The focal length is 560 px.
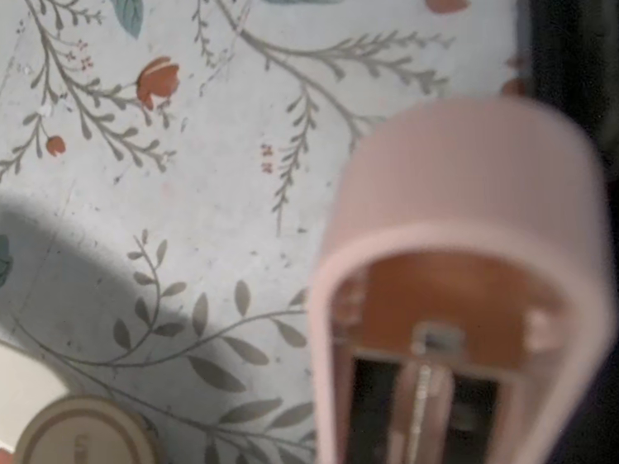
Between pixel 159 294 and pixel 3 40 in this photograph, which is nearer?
pixel 159 294

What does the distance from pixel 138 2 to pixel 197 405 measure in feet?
0.317

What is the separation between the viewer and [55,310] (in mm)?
125

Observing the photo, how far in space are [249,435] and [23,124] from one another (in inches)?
3.85

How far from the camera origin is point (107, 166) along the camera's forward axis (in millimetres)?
133

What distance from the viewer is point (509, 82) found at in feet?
0.404

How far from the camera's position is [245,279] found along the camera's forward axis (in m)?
0.120

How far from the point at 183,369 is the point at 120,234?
0.035 metres

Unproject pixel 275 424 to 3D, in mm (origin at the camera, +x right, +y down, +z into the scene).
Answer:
(-7, 36, 111)

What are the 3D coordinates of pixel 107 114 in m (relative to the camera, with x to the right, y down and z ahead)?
(-0.051, -0.028, 0.137)

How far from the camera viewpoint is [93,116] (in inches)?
5.42

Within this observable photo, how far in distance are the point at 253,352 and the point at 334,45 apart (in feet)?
0.209

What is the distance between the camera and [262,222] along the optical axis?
0.404ft

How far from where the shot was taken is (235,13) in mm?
138

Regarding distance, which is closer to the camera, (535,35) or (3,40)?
(535,35)

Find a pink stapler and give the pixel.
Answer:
[466,193]

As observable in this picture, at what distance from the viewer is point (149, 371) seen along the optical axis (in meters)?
0.117
